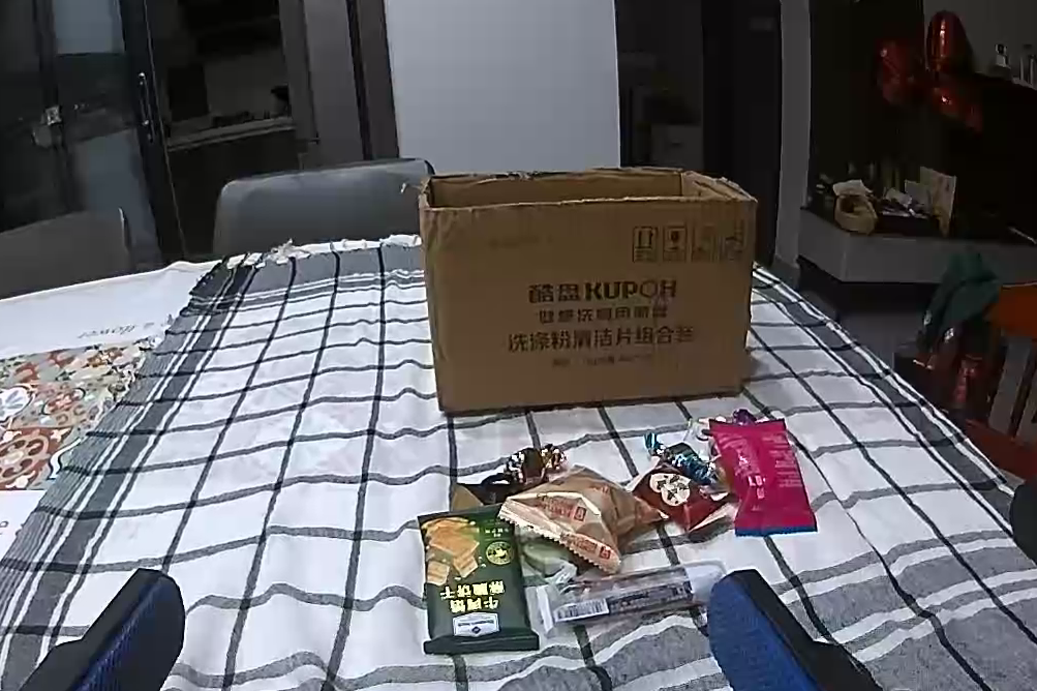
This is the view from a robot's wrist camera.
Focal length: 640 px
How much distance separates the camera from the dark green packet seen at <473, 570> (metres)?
0.301 m.
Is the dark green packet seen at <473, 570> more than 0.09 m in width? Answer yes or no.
No.
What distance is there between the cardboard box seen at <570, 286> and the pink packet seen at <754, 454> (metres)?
0.162 m.
